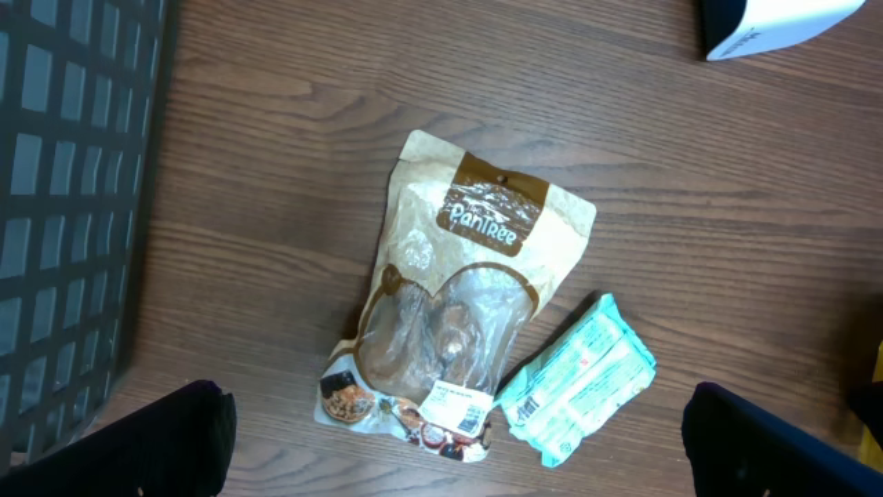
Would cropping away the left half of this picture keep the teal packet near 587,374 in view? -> yes
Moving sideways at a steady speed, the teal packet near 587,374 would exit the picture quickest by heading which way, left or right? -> right
